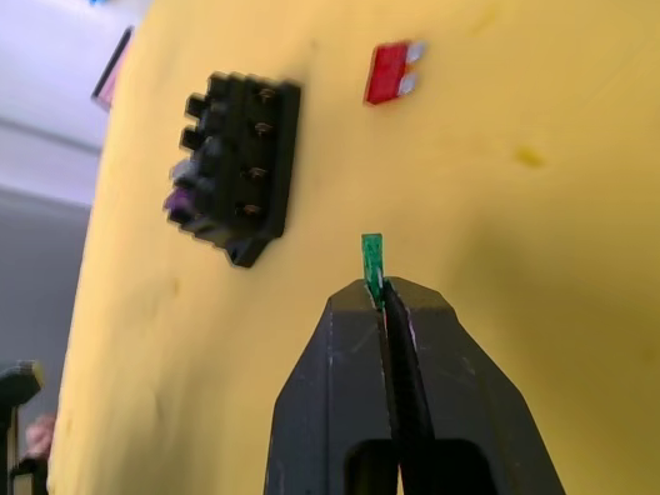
Query: Is the green fuse at [371, 259] further away from the camera than the surface at [410, 364]? Reply YES or NO.
Result: YES
Query: In this image, which is closer: the surface at [394, 296] or the surface at [434, 205]?
Result: The surface at [394, 296] sits closer.
Query: closer one? the surface at [294, 255] / the surface at [465, 223]
Result: Closer: the surface at [465, 223]
Query: I need the actual distance from the green fuse at [371, 259] to the surface at [465, 223], not the on-screen one. Measure in inches.
Result: Around 1.0 inches, point to point.
Query: Estimate the camera's range to the surface at [521, 198]. Measure in inches.
Result: The camera is 4.1 inches from the surface at [521, 198].
Query: Camera distance of the surface at [374, 253] in inches?
Result: Around 4.3 inches.
Query: Taking depth into account, what's the distance between the surface at [374, 253] and the surface at [410, 364] in inches?
Result: Somewhere around 1.6 inches.
